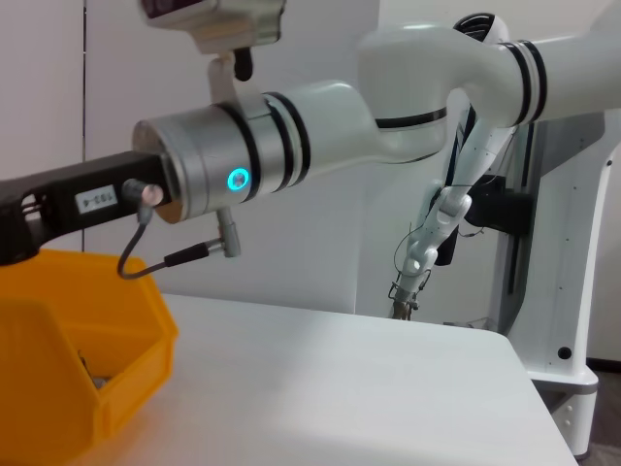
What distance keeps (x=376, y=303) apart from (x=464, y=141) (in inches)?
32.39

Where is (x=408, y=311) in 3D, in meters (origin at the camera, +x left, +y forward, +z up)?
(-0.368, 2.073, -0.265)

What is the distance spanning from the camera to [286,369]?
23.18 inches

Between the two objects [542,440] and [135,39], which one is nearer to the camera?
[542,440]

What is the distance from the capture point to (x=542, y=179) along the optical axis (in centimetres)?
187.1

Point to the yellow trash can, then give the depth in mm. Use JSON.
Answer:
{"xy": [79, 360], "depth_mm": 353}

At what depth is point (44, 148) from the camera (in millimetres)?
744

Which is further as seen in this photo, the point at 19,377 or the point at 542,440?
the point at 542,440

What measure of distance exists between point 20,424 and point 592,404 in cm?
200.2

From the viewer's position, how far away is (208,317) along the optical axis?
0.736 m

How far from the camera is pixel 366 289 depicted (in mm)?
2492

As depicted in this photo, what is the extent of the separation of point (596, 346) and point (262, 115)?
281.1 cm

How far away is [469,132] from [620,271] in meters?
1.240

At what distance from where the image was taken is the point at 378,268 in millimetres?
2471

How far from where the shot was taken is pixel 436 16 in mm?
2455

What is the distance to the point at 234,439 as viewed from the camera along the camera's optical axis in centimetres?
44.7

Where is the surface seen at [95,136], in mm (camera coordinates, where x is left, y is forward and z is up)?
(293, 837, 140)
